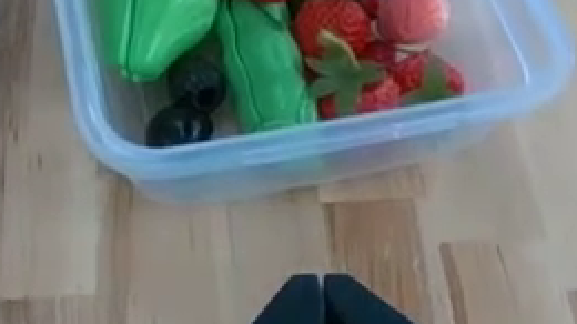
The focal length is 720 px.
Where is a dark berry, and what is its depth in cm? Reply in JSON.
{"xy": [180, 125], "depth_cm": 29.1}
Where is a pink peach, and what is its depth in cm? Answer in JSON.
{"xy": [411, 23], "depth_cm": 29.3}
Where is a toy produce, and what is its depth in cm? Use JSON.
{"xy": [318, 54], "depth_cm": 30.3}
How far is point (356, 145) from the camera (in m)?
0.239
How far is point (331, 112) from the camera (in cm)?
30.0
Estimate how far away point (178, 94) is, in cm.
30.2
